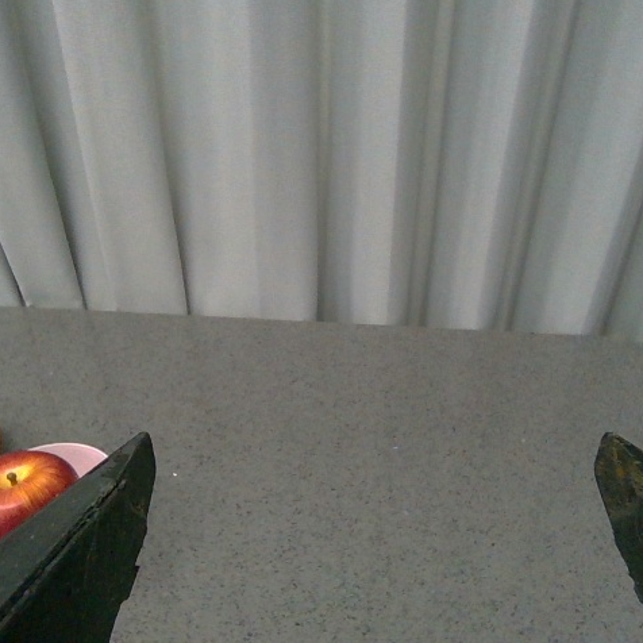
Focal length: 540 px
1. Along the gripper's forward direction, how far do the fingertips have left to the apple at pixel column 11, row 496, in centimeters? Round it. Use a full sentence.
The forward offset of the apple at pixel column 11, row 496 from the gripper's fingertips along the tool axis is 17 cm.
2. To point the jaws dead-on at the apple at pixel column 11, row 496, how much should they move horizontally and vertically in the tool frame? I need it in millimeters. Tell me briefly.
The gripper should go 215 mm left and 207 mm down.
